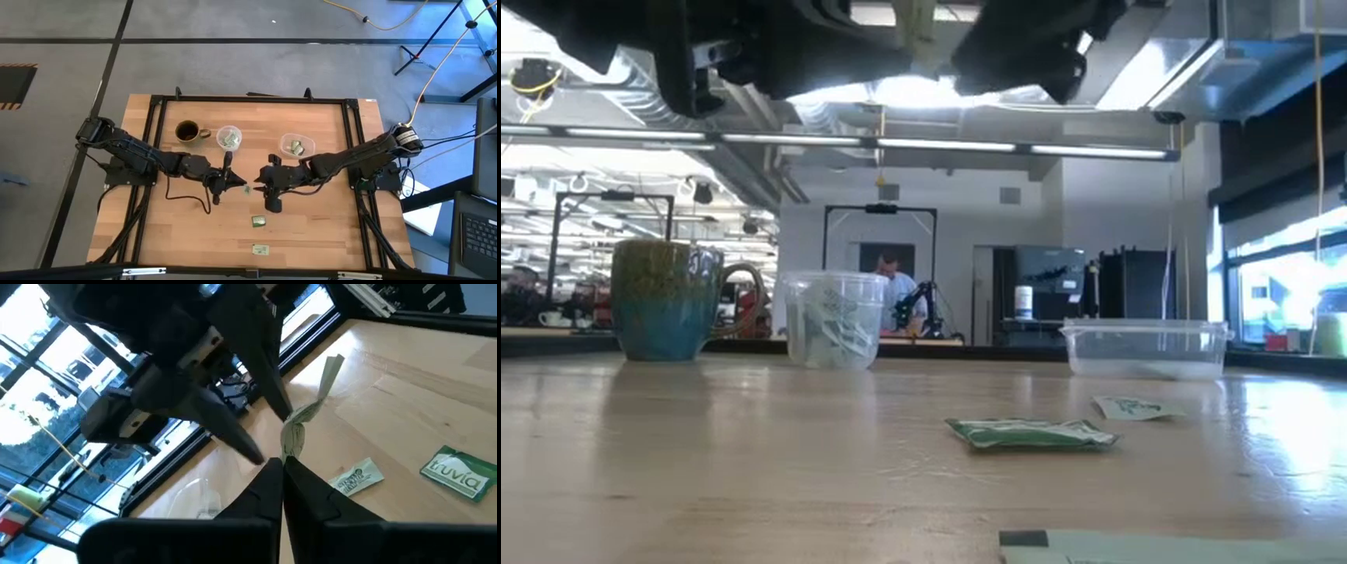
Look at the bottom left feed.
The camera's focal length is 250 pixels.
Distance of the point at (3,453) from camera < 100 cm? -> no
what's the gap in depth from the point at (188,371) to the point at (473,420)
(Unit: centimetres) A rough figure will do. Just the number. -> 7
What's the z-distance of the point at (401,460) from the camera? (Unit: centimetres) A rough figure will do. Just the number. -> 27
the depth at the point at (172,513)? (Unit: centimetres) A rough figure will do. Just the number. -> 50
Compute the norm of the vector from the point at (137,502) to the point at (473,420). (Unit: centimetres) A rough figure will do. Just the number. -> 68
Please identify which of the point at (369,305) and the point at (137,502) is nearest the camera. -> point at (369,305)
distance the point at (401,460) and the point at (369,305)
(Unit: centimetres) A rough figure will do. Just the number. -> 34
